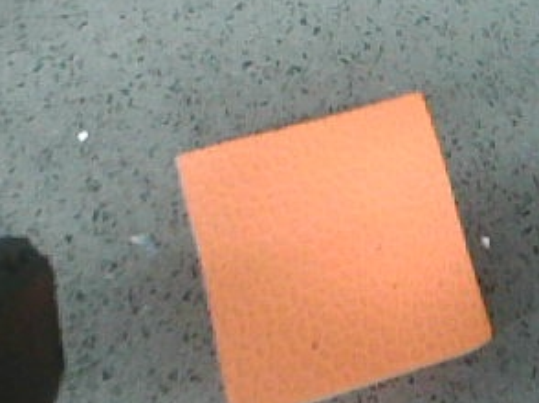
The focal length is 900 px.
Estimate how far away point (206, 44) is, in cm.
28.0
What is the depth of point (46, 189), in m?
0.261
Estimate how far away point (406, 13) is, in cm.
28.7
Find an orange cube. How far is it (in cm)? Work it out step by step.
Position in the image: (340, 279)
Endpoints: (293, 127), (364, 384)
Apparent size = √((364 - 293)² + (384 - 127)²) = 267 px
True size ≈ 5.9 cm
Distance from the camera = focal length · true size / apparent size = 900 · 5.9 / 267 = 19.9 cm
